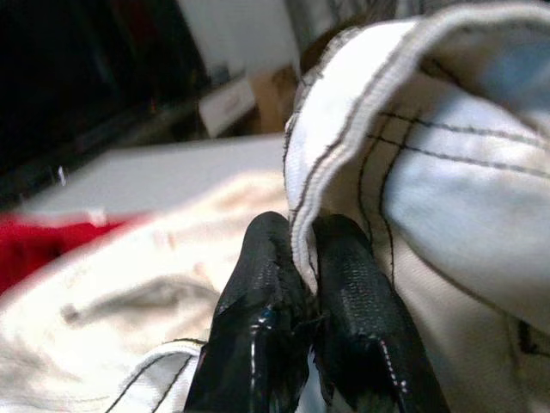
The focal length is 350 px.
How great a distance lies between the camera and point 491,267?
0.207 feet

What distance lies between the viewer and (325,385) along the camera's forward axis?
6.2 cm

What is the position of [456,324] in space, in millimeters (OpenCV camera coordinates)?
(40, 27, 77)

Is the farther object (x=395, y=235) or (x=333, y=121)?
(x=395, y=235)

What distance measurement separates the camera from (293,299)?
61mm

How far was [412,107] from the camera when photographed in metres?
0.069

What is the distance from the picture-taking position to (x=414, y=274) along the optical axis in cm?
8.3

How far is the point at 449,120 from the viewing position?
6.6 centimetres

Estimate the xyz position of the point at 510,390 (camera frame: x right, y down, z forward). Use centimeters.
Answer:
(5.1, 4.1, 7.5)

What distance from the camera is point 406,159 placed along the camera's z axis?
7.0cm

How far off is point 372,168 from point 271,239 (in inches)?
1.06

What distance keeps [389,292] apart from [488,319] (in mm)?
30

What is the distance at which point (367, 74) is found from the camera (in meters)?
0.061

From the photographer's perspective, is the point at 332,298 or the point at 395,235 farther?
the point at 395,235

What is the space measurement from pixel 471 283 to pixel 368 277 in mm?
25

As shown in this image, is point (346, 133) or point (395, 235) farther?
point (395, 235)

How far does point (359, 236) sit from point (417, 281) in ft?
0.061

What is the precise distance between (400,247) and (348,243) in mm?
19

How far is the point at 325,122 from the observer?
6.6cm

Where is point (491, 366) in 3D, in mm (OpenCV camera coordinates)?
(46, 35, 74)

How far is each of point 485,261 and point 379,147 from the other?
0.030m
